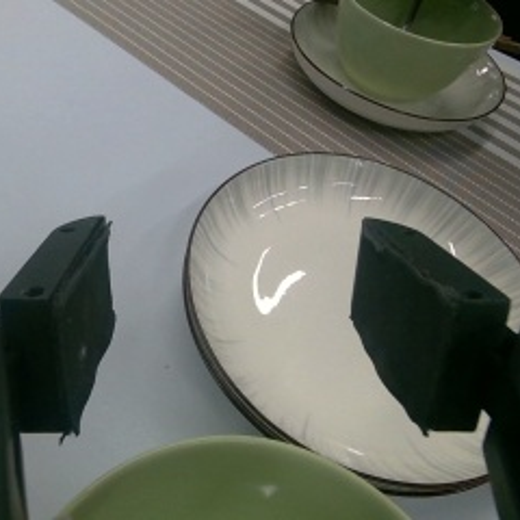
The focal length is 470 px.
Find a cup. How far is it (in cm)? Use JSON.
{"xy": [404, 61], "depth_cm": 33.4}
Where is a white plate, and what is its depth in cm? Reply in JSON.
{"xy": [276, 235], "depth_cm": 26.7}
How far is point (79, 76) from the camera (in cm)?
35.2
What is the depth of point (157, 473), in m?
0.133
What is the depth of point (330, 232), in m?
0.278
